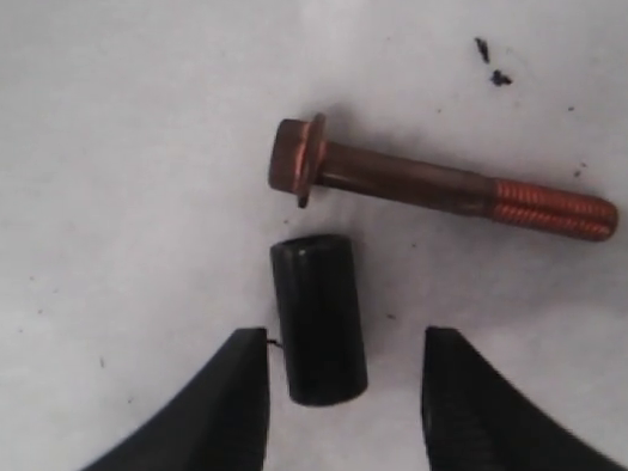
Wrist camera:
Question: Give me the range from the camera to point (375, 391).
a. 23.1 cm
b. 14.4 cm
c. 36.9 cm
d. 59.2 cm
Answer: b

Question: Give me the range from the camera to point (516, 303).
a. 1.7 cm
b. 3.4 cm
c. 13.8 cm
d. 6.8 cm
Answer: c

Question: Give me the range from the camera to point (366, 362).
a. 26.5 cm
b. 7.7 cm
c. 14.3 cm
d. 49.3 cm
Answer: c

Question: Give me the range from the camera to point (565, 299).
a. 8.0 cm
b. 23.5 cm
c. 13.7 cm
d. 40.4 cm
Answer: c

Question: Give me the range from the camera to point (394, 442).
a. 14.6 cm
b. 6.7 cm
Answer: a

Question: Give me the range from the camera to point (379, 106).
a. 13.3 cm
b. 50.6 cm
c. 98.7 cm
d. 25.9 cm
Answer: a

